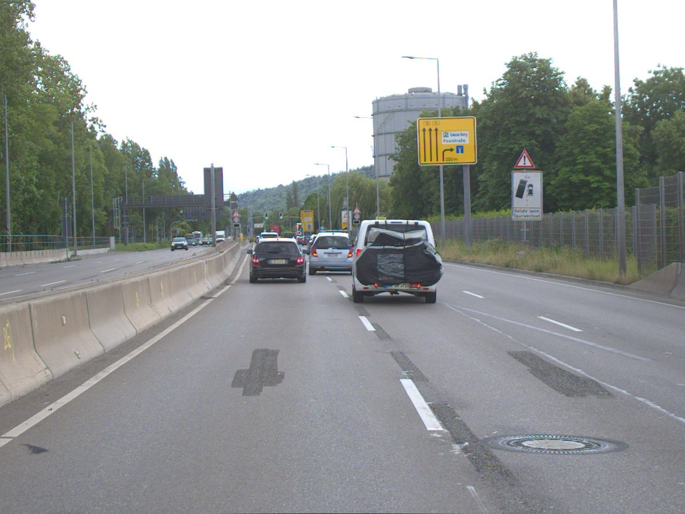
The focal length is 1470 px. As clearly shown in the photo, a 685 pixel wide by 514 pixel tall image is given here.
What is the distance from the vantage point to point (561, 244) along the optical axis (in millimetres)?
58057

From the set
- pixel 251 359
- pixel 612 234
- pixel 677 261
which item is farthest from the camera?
pixel 612 234

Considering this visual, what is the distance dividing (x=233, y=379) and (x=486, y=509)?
7.65 m

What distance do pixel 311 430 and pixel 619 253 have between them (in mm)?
37248

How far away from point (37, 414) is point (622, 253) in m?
36.7

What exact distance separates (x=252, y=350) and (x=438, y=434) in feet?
28.2

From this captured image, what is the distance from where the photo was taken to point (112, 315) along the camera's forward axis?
765 inches

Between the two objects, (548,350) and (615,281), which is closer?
(548,350)

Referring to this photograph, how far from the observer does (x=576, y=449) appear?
35.1 ft

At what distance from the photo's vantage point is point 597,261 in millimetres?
43314

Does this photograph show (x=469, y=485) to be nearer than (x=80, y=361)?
Yes

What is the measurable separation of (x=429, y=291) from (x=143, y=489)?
22613mm

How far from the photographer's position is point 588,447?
10781mm

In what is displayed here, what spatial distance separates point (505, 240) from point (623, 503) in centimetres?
6483

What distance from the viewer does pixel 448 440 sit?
11.0 m

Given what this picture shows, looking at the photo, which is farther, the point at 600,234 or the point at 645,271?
the point at 600,234

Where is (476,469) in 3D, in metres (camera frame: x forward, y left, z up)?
(9.74, -0.89, -1.40)

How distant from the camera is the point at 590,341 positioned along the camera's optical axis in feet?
70.6

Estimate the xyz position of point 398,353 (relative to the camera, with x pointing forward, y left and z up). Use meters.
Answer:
(19.35, -0.73, -1.26)

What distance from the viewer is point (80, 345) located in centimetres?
1671

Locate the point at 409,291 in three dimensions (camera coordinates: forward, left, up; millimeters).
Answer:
(30841, -1412, -723)

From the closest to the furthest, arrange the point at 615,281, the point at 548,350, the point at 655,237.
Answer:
the point at 548,350 < the point at 655,237 < the point at 615,281

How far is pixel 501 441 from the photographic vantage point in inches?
434
